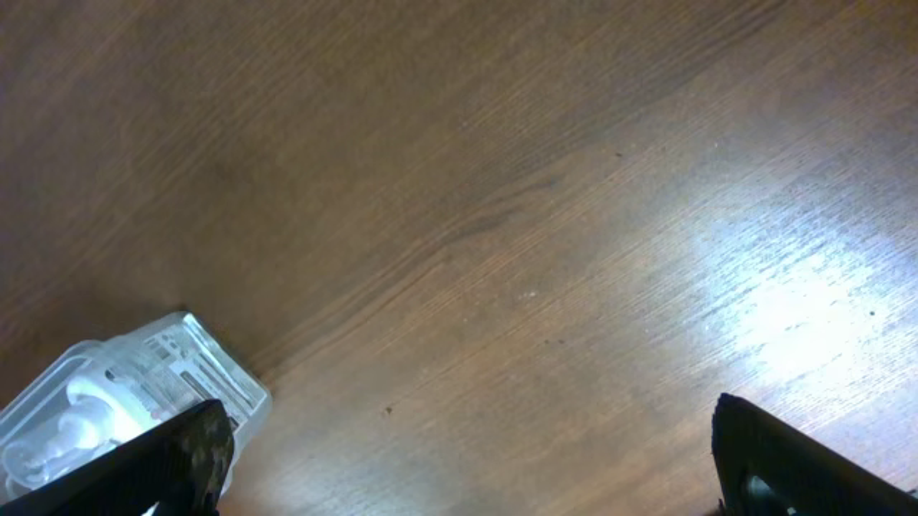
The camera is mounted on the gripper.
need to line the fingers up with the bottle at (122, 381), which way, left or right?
Left
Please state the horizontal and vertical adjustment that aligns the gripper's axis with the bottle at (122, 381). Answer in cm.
21.3 cm to the left, then 12.4 cm down
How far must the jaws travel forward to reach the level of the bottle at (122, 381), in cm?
Roughly 16.1 cm
